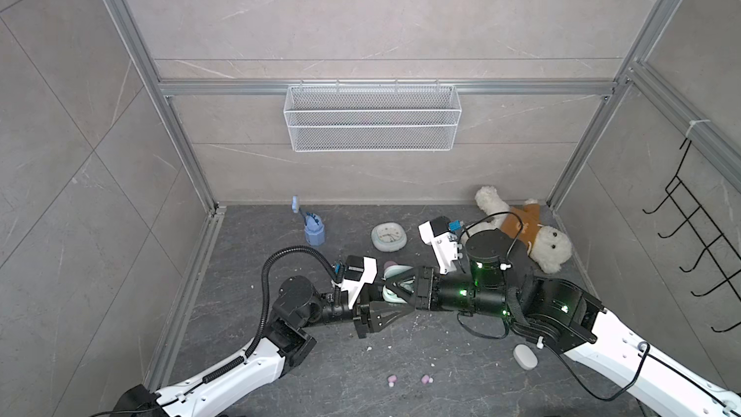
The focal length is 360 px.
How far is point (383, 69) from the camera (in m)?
0.911
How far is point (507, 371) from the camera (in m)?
0.872
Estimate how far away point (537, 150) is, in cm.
110.7
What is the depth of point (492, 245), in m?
0.452
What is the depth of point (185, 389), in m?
0.462
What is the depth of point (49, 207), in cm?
63.7
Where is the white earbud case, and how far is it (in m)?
(523, 358), 0.864 m
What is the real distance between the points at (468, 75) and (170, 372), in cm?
105.4
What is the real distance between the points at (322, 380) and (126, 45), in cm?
90.8
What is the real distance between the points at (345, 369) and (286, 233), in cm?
48.5
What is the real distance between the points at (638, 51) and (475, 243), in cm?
78.9
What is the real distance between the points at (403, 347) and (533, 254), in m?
0.471
